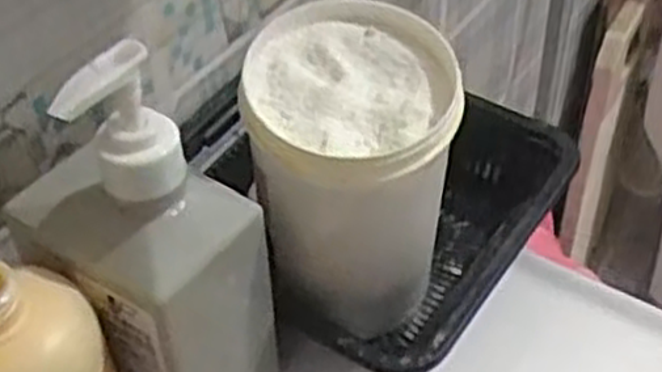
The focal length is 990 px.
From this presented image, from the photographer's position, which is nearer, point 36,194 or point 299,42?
point 36,194

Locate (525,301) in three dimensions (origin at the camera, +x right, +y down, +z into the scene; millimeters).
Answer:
(101, 60, 507)

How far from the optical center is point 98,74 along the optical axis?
0.338m

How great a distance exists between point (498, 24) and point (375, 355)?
539mm

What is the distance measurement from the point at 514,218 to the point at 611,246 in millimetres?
1108

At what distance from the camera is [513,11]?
0.912m

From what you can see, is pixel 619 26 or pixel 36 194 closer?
pixel 36 194

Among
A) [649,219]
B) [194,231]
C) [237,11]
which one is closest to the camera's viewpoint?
[194,231]

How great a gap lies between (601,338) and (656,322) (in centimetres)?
3.3

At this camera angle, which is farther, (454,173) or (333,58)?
(454,173)

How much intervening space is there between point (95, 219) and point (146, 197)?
1.16 inches

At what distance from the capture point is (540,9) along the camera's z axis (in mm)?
982

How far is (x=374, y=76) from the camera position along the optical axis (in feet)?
1.446

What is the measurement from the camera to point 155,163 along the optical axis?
14.37 inches

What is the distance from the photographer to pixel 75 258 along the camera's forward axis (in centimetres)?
39.0

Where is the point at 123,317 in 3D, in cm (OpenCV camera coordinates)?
(-8.2, 5.2, 39.6)

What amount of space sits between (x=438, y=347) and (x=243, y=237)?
4.07 inches

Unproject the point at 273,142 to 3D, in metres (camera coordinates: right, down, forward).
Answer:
(-0.023, -0.018, 0.399)

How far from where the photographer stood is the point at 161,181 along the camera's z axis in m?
0.367

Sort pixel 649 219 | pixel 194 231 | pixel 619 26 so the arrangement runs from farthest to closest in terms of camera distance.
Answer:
pixel 649 219, pixel 619 26, pixel 194 231

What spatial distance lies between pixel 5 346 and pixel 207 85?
0.230 metres

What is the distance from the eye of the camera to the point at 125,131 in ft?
1.180

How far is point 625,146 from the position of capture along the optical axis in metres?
1.342
